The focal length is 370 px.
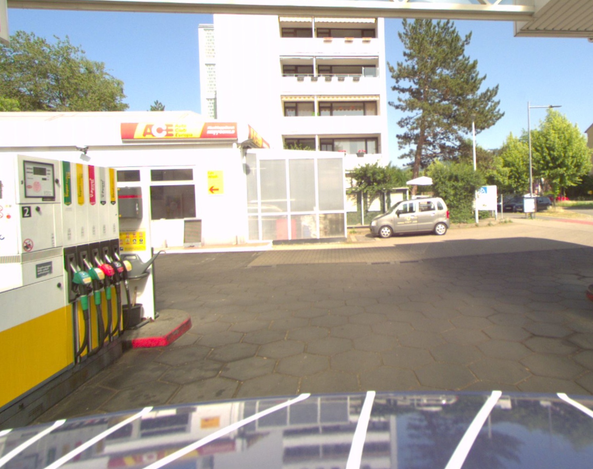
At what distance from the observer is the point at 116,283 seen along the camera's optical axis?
4127 millimetres

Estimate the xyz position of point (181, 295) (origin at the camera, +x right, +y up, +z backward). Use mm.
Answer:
(-2082, -1139, -7802)

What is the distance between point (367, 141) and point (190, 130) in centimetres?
1599

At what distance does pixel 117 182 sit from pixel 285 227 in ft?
20.4

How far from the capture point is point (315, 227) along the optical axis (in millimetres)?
14056

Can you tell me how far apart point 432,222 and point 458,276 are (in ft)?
25.6

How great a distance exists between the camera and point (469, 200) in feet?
57.2

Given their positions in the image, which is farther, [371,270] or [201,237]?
[201,237]

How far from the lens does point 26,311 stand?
10.6 feet

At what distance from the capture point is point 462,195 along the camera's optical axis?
17.2 meters

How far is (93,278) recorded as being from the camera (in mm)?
3911

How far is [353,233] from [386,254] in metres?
6.56

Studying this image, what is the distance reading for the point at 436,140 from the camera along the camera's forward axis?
27.9 meters

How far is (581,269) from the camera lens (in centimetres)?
717

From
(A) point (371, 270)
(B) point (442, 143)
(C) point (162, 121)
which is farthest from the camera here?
(B) point (442, 143)

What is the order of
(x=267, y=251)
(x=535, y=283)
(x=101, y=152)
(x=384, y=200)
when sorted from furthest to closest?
(x=384, y=200) → (x=101, y=152) → (x=267, y=251) → (x=535, y=283)

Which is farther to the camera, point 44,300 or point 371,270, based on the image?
point 371,270

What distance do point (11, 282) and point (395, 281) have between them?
6.13m

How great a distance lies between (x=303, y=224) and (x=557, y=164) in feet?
77.3

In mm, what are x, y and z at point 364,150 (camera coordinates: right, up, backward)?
(5112, 6168, -26692)

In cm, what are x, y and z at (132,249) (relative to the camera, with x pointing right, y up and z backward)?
(-190, -16, -501)

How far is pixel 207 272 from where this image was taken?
10177 mm

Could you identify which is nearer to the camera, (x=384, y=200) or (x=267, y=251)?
(x=267, y=251)
